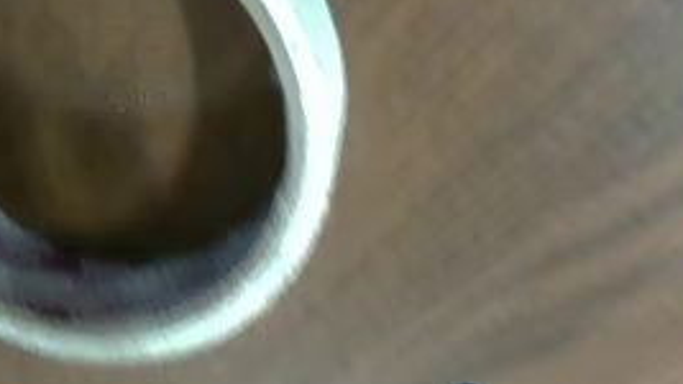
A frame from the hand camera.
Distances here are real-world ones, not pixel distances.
A straight line from the spot at (310, 101) to the spot at (448, 167) would be 34 millimeters long.
From the lens, the spot at (218, 177) is about 159 millimeters away.
The photo places the spot at (336, 98) at a depth of 149 millimeters.
